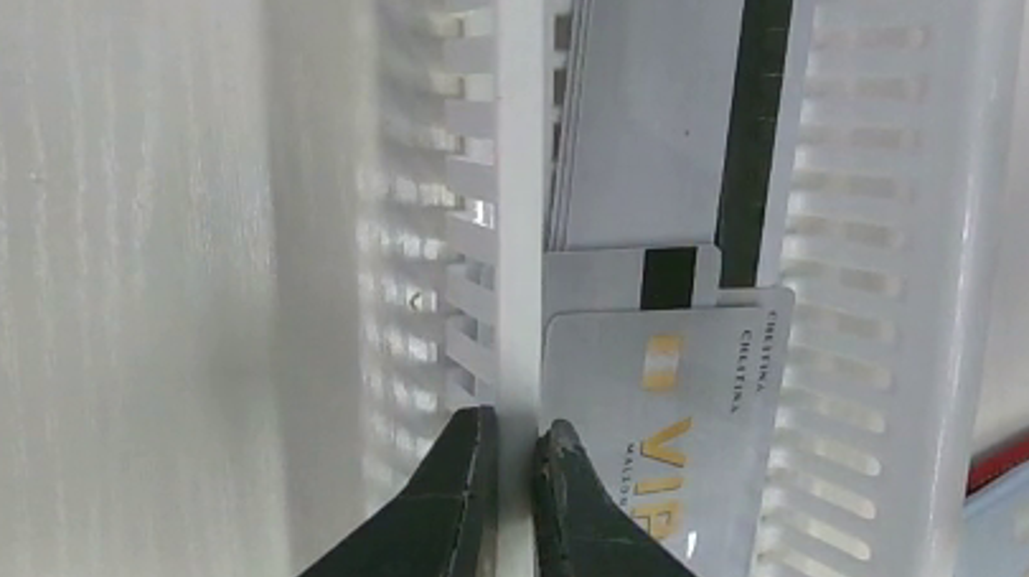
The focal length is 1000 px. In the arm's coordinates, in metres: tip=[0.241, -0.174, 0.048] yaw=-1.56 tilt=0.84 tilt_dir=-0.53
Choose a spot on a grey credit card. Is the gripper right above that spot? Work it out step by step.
Grey credit card: at (669, 392)
Where the gripper would land: (413, 393)
Error right in the image ≈ 0.056 m
Error up in the image ≈ -0.007 m
Image right, in the arm's axes = (cos(yaw), sin(yaw)) = (cos(-1.56), sin(-1.56)) = (0.011, -1.000)
Image up, in the arm's axes = (-sin(yaw), cos(yaw)) = (1.000, 0.011)
Move = error right × image right + error up × image up = 0.056 × (0.011, -1.000) + (-0.007) × (1.000, 0.011) = (-0.006, -0.056) m
Goal = tip + move = (0.241, -0.174) + (-0.006, -0.056) = (0.235, -0.230) m
Length of the move = √((-0.006)² + (-0.056)²) = 0.056 m
Lined up (within 0.02 m)? 0.056 ≥ 0.02, so no
